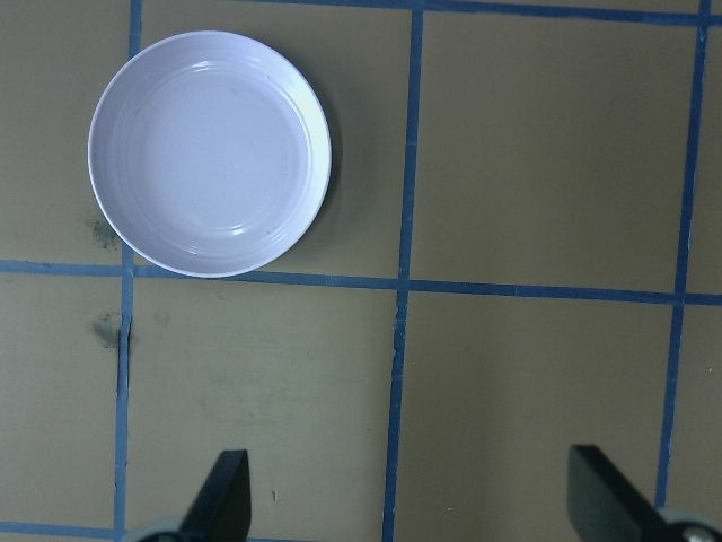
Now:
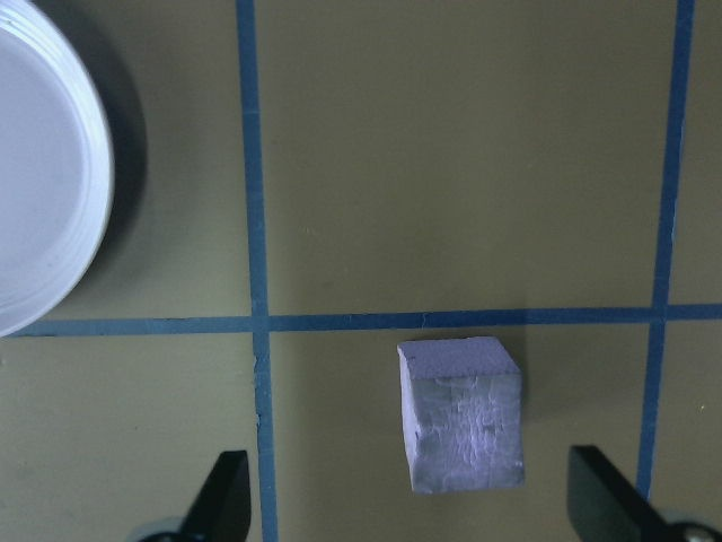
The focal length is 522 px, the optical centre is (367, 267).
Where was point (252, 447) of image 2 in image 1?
[387, 372]
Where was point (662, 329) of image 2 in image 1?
[681, 310]
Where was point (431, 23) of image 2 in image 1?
[532, 96]
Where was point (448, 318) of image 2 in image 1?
[532, 290]
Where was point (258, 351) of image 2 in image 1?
[400, 304]
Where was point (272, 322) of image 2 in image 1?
[411, 284]
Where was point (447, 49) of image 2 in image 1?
[541, 112]
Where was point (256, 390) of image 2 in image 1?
[395, 331]
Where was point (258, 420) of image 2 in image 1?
[395, 353]
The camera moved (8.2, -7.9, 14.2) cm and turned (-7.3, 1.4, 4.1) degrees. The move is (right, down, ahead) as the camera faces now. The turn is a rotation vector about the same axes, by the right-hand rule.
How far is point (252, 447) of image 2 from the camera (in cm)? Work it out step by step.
In image 1: (387, 372)
Lens distortion: small
With the camera's turn undone = (387, 372) rotated by (7.3, -1.4, -4.1) degrees = (379, 303)
Disparity in y = 303 - 447 = -144 px
Pixels from centre = 303 - 267 = 36 px
Depth = (focal length * move down - pixels from centre * move ahead) / disparity = (522 * (-7.9) - 36 * 14.2) / (-144) = (-4123.8 - 511.2) / (-144) = -4635 / (-144) = 32.2 cm
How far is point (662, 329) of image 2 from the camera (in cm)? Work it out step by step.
In image 1: (681, 310)
Lens distortion: small
With the camera's turn undone = (681, 310) rotated by (7.3, -1.4, -4.1) degrees = (664, 221)
Disparity in y = 221 - 329 = -108 px
Pixels from centre = 221 - 267 = -46 px
Depth = (focal length * move down - pixels from centre * move ahead) / disparity = (522 * (-7.9) - (-46) * 14.2) / (-108) = (-4123.8 - (-653.2)) / (-108) = -3470.6 / (-108) = 32.1 cm
